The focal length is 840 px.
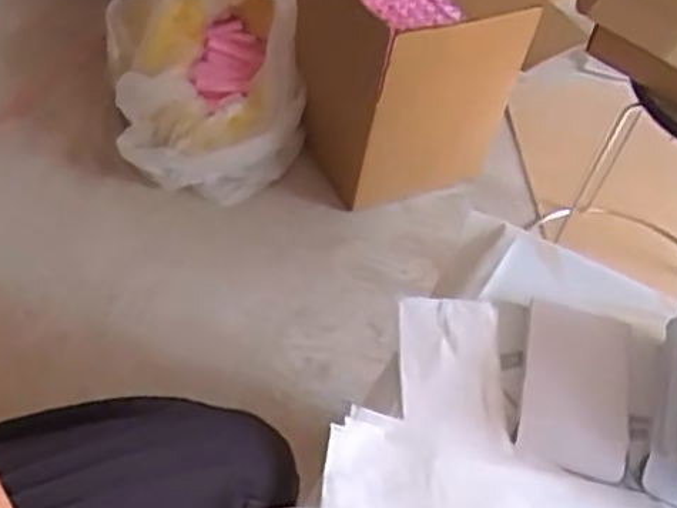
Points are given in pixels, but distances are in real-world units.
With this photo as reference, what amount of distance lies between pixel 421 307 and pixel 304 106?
76.1 cm

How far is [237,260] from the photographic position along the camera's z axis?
1429mm

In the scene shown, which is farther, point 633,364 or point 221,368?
point 221,368

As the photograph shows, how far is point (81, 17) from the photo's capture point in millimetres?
1680

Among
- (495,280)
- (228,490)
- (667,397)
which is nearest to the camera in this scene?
(228,490)

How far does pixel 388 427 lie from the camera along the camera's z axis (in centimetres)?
70.2

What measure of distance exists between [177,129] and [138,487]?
868 mm

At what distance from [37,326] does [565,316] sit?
80.4 centimetres

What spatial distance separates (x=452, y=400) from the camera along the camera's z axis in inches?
28.81

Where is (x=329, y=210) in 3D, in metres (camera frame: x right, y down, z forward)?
(-0.018, -0.078, 1.496)

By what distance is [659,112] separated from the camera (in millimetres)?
1092

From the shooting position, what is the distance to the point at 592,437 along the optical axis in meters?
0.724

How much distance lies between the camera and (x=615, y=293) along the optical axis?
2.757 ft

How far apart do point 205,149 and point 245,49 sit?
0.844ft

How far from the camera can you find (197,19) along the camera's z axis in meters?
1.480

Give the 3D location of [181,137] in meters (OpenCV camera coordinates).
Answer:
(-0.267, -0.197, 1.399)

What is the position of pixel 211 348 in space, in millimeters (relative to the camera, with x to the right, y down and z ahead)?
(-203, 150, 1334)

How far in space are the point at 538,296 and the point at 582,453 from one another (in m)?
0.168

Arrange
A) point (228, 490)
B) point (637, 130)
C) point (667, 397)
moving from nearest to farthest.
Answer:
point (228, 490)
point (667, 397)
point (637, 130)

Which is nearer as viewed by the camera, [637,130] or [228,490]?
[228,490]

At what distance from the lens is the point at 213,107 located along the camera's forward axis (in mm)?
1401

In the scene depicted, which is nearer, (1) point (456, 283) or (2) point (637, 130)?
(1) point (456, 283)

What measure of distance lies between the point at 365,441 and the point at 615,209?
0.987 m
